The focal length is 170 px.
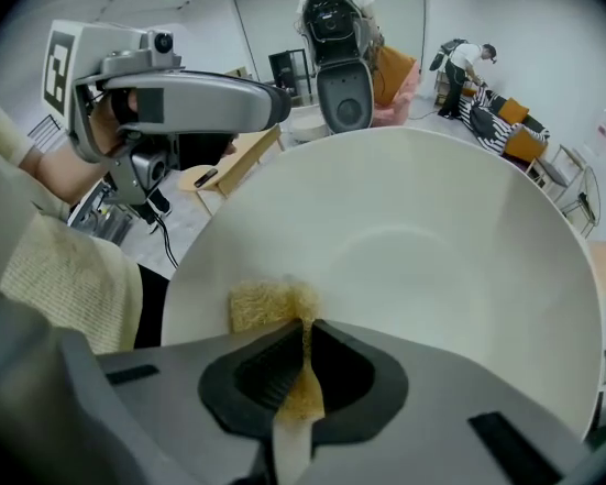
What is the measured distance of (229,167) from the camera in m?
0.976

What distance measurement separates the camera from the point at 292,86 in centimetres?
249.2

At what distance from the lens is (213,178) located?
3.113 feet

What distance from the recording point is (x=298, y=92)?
2642 mm

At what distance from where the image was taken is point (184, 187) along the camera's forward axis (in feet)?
3.129

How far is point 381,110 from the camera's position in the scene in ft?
3.474

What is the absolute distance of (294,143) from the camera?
1.837m
